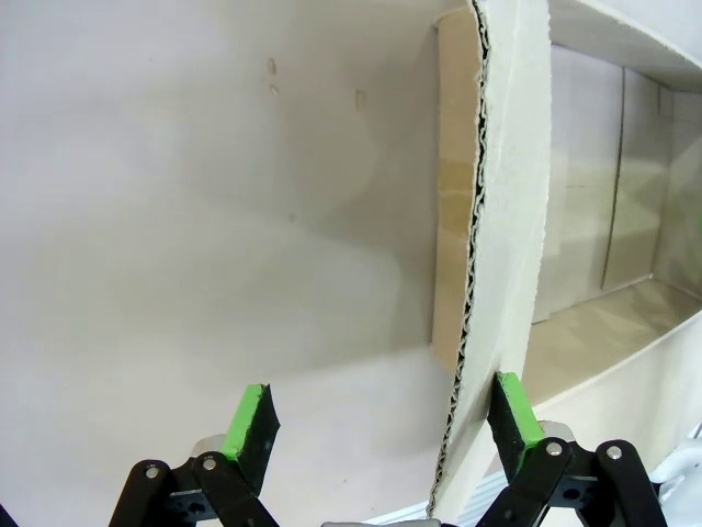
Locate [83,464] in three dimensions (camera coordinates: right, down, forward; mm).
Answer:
(-202, 151, 239)

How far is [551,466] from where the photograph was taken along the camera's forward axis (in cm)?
8.6

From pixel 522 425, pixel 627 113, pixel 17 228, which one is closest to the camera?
pixel 522 425

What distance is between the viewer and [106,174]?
0.200 meters

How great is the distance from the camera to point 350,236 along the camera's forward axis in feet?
0.884

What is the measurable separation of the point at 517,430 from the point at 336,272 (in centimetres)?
18.4

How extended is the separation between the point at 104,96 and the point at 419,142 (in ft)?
0.679

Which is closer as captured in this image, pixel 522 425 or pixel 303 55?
pixel 522 425

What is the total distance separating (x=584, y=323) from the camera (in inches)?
11.08

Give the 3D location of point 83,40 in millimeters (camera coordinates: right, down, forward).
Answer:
(-149, -133, 167)

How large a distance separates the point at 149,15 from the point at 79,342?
0.208 metres

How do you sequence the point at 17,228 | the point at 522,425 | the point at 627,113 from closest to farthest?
the point at 522,425
the point at 17,228
the point at 627,113

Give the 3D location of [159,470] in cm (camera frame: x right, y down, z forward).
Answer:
(-5.1, 5.6, 9.4)

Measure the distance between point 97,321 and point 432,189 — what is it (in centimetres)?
24.9

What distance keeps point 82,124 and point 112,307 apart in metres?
0.115

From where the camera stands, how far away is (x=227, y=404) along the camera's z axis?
11.01 inches

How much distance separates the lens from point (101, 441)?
24.3cm

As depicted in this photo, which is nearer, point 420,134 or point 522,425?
point 522,425

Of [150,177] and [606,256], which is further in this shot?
[606,256]

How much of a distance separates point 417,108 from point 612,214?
0.203m

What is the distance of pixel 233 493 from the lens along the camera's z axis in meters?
0.088

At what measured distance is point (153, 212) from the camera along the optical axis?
0.220 meters

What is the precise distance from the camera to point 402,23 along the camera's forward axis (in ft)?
0.761
